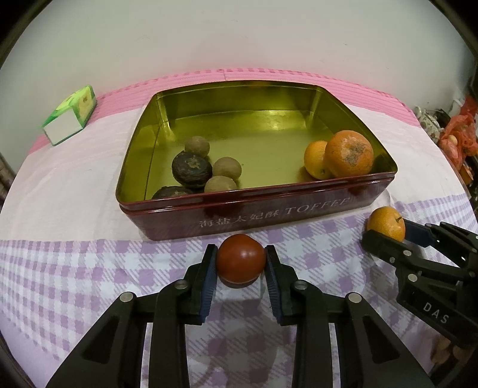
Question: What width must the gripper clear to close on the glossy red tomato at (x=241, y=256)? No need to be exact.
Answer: 3 centimetres, roughly.

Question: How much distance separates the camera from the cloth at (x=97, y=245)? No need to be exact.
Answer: Maybe 13 centimetres.

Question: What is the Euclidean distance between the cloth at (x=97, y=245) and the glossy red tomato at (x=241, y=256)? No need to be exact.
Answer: ~13 centimetres

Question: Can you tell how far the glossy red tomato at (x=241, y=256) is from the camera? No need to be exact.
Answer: It's roughly 10 centimetres from the lens.

